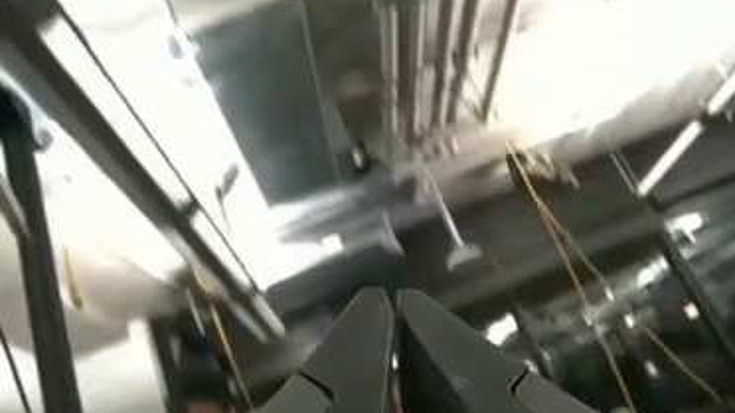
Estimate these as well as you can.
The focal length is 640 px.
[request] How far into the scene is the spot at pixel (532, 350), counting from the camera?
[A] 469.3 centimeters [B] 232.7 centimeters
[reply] A
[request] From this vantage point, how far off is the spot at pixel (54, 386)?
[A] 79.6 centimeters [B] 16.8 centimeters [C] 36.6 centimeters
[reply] A
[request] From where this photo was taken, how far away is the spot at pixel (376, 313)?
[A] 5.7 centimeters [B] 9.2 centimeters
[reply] B
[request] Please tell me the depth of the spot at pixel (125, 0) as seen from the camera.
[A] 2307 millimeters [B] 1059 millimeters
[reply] A
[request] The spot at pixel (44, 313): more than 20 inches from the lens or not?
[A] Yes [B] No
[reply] A
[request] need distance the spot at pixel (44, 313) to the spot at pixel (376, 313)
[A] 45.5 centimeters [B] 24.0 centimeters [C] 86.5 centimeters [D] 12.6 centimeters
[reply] C
